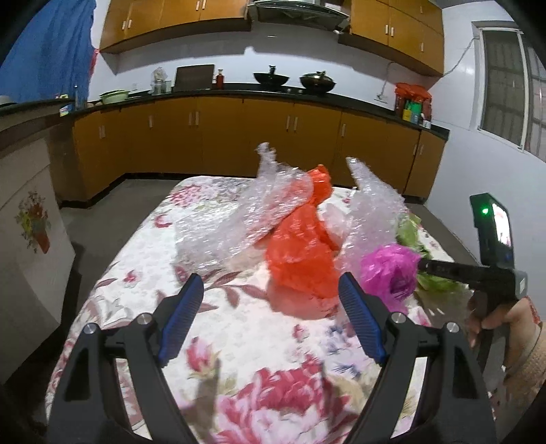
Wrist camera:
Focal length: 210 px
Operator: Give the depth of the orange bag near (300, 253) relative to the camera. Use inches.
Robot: 7.0 inches
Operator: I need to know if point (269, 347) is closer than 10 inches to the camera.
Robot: yes
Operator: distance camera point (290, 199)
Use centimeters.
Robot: 26.0 centimeters
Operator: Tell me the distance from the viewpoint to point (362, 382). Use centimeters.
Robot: 13.0 centimeters
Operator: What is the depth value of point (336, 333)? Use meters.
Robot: 0.177 meters
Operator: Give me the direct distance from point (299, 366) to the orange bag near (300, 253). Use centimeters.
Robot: 10.1 centimeters
